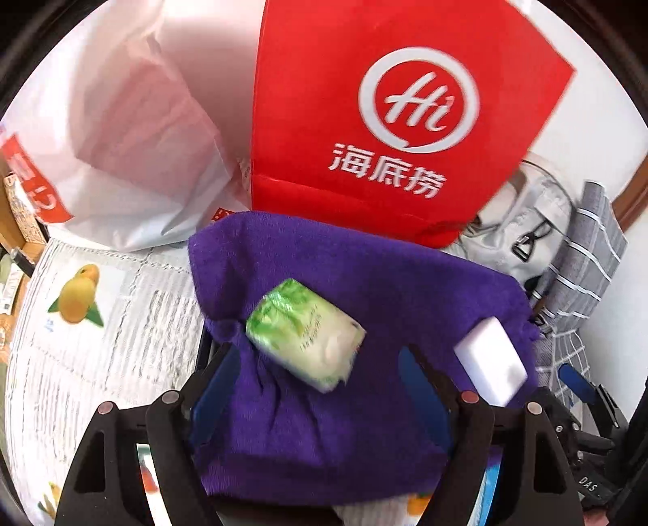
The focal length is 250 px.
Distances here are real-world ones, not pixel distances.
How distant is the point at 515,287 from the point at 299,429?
28.7cm

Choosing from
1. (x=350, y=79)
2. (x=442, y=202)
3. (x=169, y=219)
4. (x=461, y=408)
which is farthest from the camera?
(x=442, y=202)

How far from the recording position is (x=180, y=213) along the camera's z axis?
17.8 centimetres

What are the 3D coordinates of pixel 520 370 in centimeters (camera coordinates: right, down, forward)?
(20.0, 8.9, 17.7)

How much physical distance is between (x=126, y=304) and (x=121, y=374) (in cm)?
6.1

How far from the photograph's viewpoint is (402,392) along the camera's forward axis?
0.187 meters

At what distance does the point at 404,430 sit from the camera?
17.1 cm

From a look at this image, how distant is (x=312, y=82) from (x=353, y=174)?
84 millimetres

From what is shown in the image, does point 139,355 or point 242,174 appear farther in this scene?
point 242,174

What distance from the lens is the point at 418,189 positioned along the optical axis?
19.3 cm

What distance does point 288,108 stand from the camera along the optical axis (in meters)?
0.143

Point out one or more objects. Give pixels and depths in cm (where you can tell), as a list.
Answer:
- purple towel (365, 283): 22.3 cm
- fruit-print tablecloth (101, 324)
- white plastic bag (114, 142)
- red paper bag (385, 121): 14.4 cm
- green tissue pack (304, 336): 16.7 cm

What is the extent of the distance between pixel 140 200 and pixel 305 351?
0.526 feet

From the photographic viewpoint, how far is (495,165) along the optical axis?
15.6cm

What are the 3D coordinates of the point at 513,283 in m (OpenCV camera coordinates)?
(0.240, 0.003, 0.240)

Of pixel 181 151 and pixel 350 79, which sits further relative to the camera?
pixel 181 151

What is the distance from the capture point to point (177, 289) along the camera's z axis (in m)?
0.191

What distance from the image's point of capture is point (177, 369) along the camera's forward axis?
0.161m
